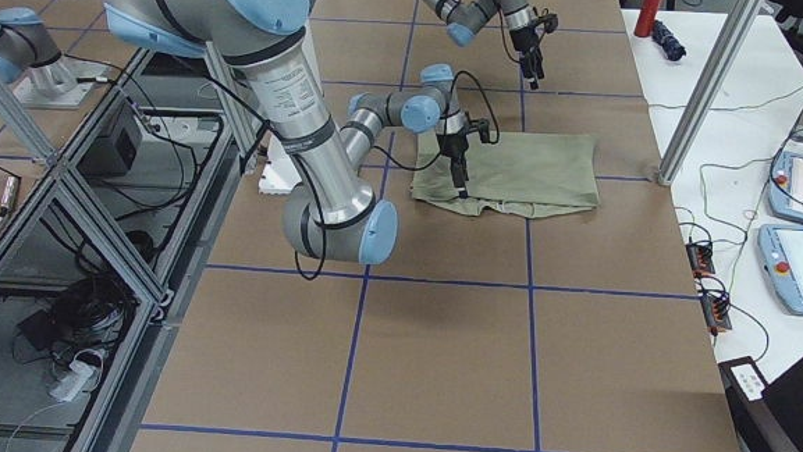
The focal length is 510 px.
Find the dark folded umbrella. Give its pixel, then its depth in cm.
(674, 49), 196.3 cm
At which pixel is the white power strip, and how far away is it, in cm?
(80, 373), 184.3 cm
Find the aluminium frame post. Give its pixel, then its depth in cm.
(739, 22), 105.3 cm
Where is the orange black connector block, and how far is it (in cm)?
(700, 253), 136.5 cm
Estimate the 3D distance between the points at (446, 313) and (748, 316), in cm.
78.1
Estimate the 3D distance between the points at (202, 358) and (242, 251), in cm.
30.7
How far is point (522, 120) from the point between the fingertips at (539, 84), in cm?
11.5
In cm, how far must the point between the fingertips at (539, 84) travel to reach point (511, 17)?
21.0
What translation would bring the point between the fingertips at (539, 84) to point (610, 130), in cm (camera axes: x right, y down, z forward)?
22.5, 12.9, 3.1
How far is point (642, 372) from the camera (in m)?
1.112
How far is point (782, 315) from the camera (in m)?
1.311
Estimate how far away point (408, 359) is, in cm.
112.5
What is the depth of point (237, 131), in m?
1.380
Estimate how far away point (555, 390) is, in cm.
108.7
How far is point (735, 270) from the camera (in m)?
1.398
